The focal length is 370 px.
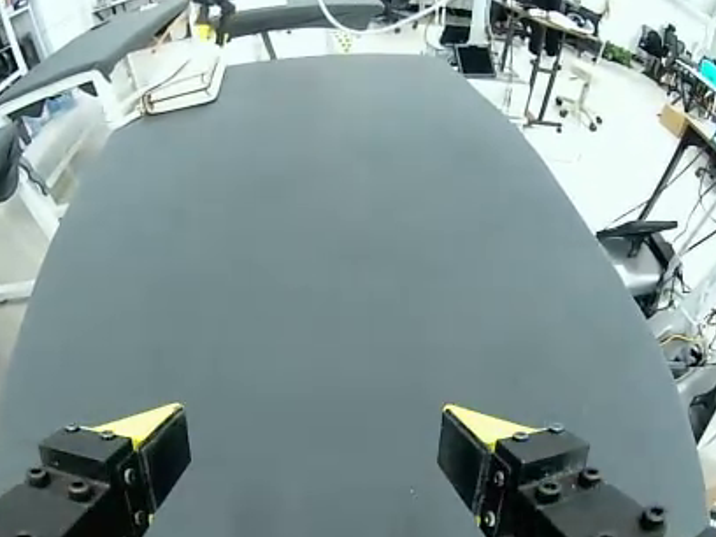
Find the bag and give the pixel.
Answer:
(185, 81)

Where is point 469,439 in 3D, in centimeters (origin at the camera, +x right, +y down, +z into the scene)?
(3.2, 4.7, 9.3)

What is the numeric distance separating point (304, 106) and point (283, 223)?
0.930 feet

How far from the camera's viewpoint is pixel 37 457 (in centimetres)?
20.2

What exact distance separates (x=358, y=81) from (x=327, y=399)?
581 millimetres

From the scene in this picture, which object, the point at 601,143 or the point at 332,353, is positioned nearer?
the point at 332,353

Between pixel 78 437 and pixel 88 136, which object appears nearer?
pixel 78 437

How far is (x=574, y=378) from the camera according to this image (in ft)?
0.936

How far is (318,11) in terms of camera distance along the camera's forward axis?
1.201 meters

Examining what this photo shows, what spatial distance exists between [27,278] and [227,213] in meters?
1.624

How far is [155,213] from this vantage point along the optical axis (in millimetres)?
395

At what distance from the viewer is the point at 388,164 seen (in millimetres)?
463

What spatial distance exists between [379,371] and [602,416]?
213 mm

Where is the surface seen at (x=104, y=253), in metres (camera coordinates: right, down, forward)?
(-0.287, -0.020, 0.352)

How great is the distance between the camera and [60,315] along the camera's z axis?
0.297m

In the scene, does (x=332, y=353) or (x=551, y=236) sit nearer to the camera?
(x=332, y=353)

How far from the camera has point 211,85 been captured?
24.04 inches

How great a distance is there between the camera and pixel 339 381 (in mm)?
280
